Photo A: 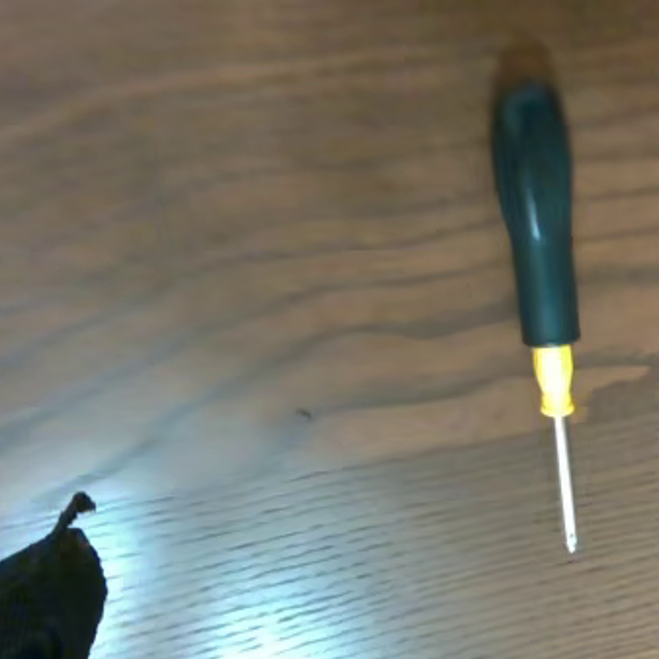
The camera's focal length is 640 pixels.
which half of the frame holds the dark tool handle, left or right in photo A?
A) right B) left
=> A
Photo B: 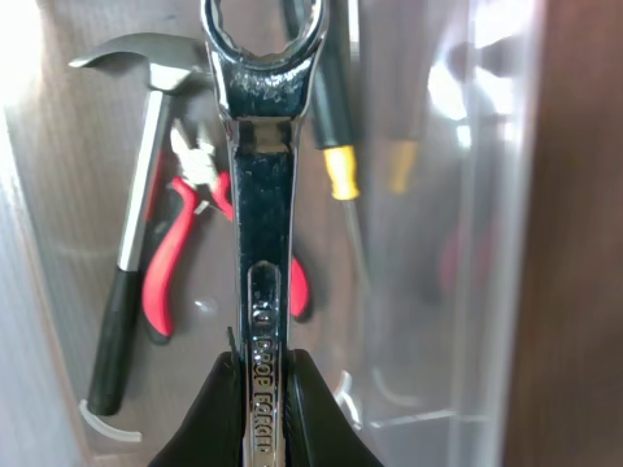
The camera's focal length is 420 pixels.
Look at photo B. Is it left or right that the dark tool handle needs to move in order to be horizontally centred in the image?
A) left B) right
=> B
